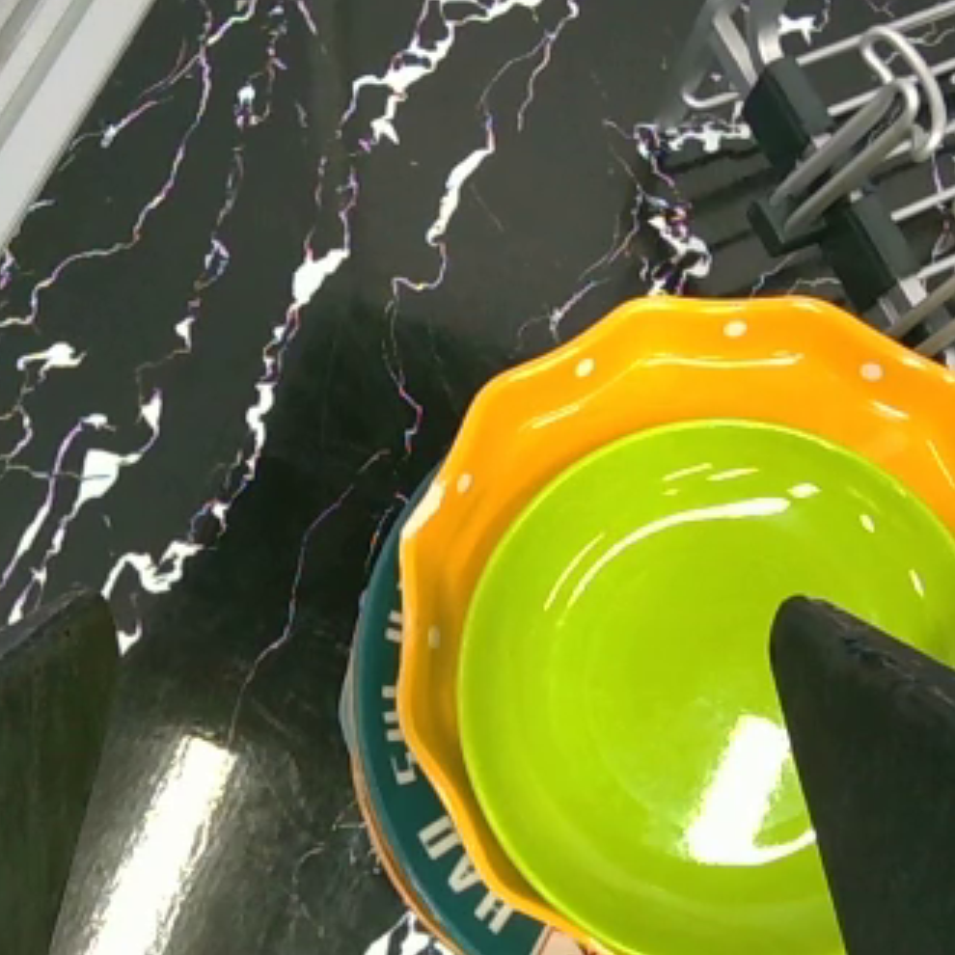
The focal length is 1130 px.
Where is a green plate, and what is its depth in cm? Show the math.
Position in the image: (626, 750)
Endpoints: (570, 921), (847, 456)
Span in pixels = √((847 − 570)² + (921 − 456)²) = 541 px
Physical span ≈ 14.8 cm
Depth = focal length × physical span / span in pixels = 1130 × 14.8 / 541 = 30.9 cm
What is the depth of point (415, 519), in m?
0.318
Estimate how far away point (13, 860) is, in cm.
11.3
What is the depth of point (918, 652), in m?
0.119
